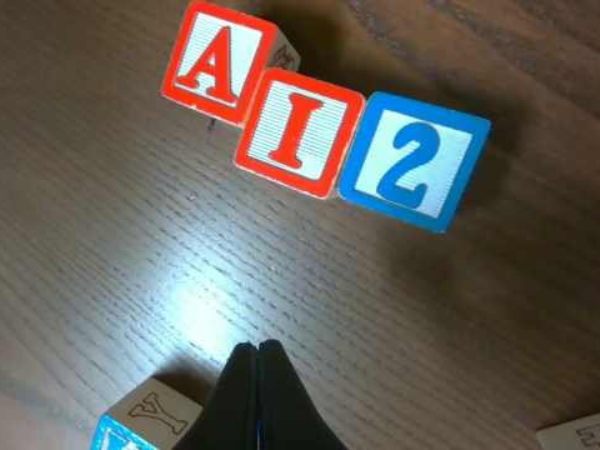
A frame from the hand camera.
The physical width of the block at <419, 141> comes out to 2.9 centimeters.
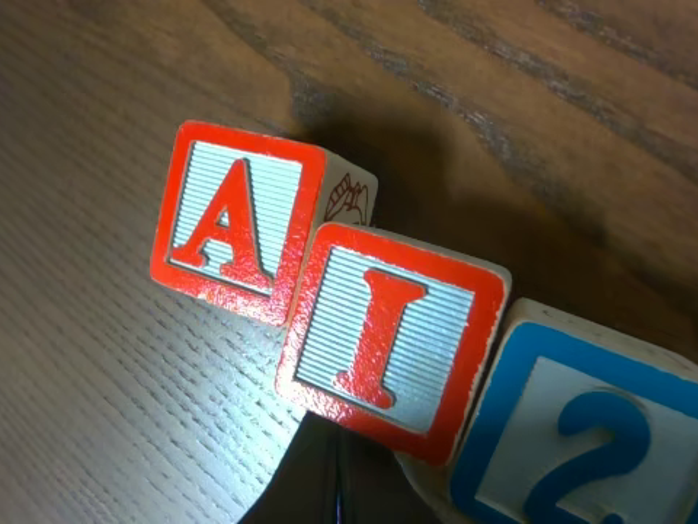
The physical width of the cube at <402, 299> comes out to 2.9 centimeters.
